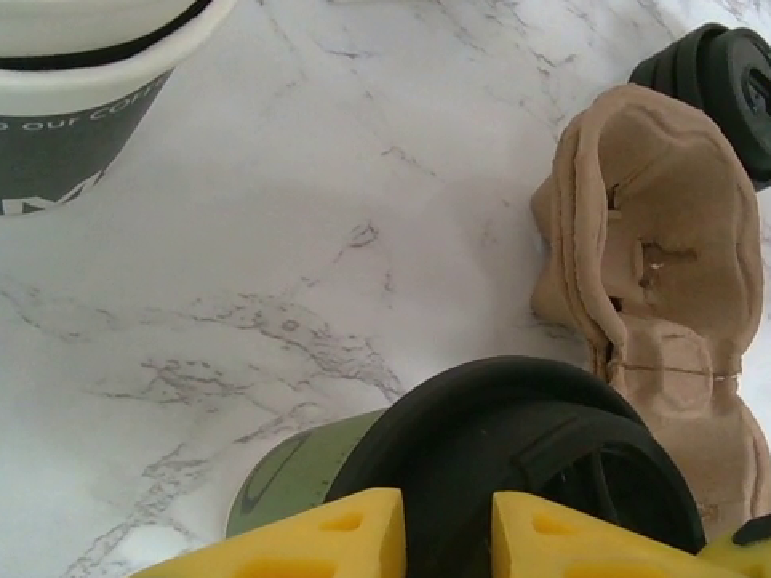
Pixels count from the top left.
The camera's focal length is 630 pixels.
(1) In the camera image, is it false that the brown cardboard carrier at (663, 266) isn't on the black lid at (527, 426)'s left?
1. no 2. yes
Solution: 1
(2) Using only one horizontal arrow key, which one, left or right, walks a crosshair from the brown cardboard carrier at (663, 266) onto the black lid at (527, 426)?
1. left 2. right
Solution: 1
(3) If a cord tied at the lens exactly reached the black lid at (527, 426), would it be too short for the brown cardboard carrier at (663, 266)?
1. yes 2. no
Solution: 1
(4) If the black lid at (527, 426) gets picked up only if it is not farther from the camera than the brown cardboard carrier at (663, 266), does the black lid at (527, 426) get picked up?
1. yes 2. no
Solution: 1
